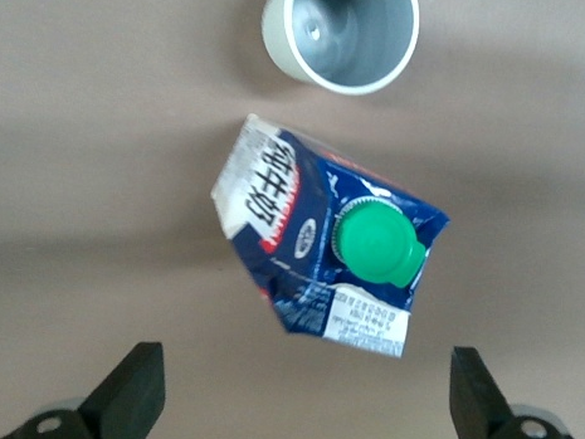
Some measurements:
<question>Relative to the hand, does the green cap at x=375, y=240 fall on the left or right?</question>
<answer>right</answer>
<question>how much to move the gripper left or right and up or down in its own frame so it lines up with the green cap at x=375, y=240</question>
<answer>right 2.4 centimeters / up 4.2 centimeters</answer>
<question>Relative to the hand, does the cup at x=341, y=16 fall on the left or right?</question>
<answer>right</answer>
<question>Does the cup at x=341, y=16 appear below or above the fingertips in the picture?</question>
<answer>above</answer>
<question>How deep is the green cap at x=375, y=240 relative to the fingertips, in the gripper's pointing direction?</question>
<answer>1.9 centimeters</answer>
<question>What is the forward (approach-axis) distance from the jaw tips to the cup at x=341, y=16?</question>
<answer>21.4 centimeters</answer>
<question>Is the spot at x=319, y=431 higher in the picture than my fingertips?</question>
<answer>no</answer>
